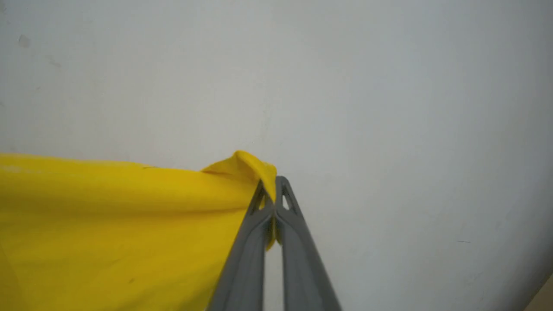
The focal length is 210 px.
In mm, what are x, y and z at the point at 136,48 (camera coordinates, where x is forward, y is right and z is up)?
(312, -212, 187)

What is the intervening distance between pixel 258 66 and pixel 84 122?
0.286 metres

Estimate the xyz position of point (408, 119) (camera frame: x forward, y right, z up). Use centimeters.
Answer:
(35.8, 22.0, 8.9)

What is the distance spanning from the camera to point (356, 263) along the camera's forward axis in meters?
0.421

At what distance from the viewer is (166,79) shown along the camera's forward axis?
1.061 feet

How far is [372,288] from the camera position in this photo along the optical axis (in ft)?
1.434

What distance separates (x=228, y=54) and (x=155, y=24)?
11.4 cm

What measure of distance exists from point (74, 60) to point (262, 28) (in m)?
0.288

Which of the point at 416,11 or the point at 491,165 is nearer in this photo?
the point at 416,11

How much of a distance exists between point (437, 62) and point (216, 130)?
380 mm

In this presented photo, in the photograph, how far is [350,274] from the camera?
0.424m

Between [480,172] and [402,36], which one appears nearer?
[402,36]

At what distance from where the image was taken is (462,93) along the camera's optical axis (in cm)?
35.7

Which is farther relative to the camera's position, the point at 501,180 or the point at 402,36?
the point at 501,180

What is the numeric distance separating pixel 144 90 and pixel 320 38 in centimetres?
28.1

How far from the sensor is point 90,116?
1.063ft

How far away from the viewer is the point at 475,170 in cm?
39.0

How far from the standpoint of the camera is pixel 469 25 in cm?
33.8

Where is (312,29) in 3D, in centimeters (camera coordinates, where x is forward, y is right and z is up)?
(32.2, 5.3, 21.8)

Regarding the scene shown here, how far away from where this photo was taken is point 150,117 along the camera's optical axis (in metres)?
0.332

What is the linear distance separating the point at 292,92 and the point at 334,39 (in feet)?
0.331
